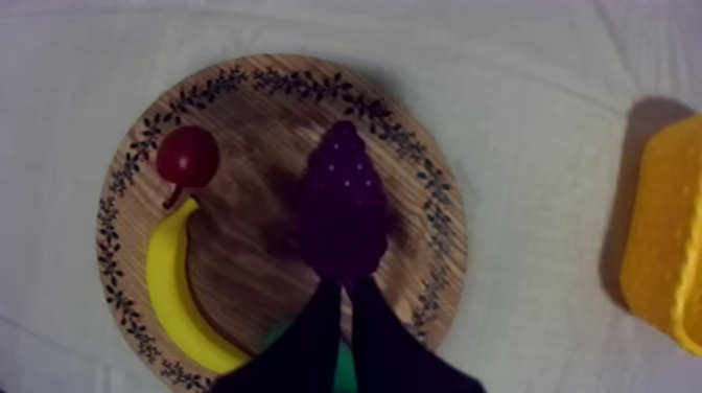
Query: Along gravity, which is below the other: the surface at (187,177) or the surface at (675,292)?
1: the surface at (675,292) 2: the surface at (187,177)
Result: 2: the surface at (187,177)
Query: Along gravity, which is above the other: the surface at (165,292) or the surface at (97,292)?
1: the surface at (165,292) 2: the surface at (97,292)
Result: 1: the surface at (165,292)
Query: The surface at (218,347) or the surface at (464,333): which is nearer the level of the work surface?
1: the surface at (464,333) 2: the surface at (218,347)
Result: 1: the surface at (464,333)
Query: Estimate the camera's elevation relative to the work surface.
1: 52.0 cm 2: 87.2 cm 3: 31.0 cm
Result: 3: 31.0 cm
